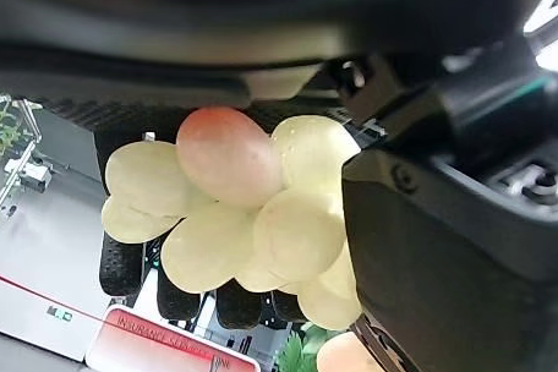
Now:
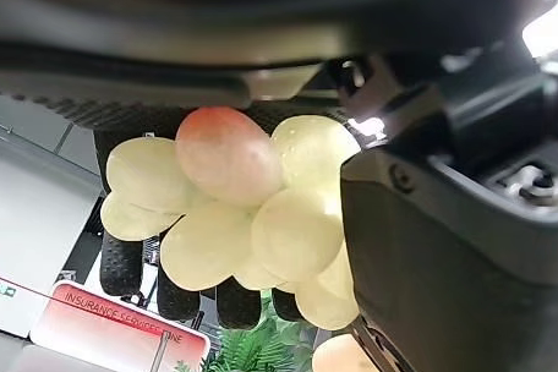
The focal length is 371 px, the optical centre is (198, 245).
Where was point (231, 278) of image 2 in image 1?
on the gripper
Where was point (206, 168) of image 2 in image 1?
moved
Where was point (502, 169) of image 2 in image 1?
on the gripper
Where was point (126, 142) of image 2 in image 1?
on the gripper
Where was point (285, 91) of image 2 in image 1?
on the gripper
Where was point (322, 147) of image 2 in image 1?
moved
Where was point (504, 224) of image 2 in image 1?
on the gripper
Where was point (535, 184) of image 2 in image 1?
on the gripper
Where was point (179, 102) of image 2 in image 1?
on the gripper
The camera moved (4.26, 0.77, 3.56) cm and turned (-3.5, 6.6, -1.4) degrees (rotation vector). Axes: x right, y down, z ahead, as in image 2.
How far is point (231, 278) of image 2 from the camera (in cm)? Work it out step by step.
Same point in image 1: it moves with the camera, so can't triangulate
Estimated depth ≈ 12.1 cm
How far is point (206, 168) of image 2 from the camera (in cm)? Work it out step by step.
Same point in image 1: it moved, so can't triangulate
Estimated depth ≈ 8.2 cm
